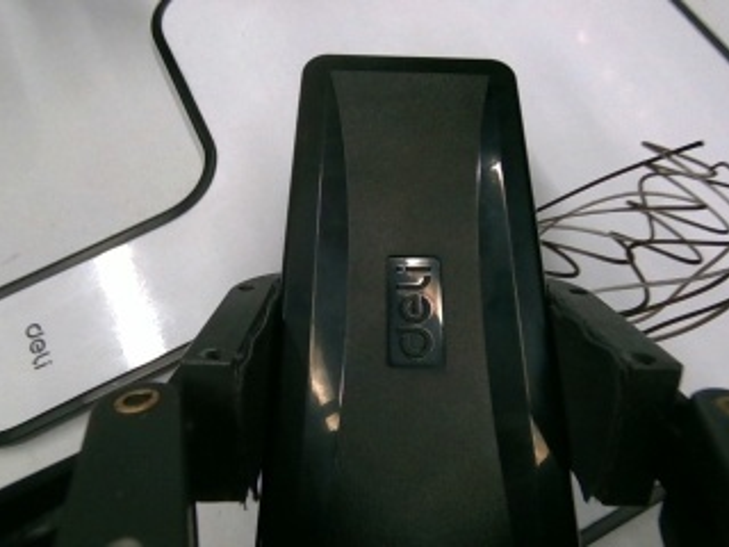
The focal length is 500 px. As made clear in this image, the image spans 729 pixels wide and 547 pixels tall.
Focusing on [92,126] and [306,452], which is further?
[92,126]

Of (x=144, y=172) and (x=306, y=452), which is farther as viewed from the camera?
(x=144, y=172)

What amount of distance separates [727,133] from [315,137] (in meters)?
0.14

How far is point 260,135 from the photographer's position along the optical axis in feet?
0.50

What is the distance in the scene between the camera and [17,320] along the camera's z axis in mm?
131

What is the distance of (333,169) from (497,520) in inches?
2.26

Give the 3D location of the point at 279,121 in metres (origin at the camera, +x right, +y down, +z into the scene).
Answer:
(-0.027, -0.047, 0.153)

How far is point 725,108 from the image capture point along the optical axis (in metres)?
0.15

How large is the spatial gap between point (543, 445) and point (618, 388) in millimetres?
14

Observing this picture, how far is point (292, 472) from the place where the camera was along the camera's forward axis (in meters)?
0.07

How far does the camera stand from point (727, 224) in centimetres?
13.9

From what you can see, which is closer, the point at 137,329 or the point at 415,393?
the point at 415,393

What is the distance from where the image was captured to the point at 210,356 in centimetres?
6.5

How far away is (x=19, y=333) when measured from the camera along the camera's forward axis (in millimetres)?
130

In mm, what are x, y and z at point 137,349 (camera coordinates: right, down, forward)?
(-60, 20, 129)

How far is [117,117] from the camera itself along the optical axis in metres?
0.16

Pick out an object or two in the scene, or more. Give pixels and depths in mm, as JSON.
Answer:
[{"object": "eraser", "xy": [408, 274], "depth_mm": 76}]

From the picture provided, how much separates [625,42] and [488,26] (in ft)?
0.14
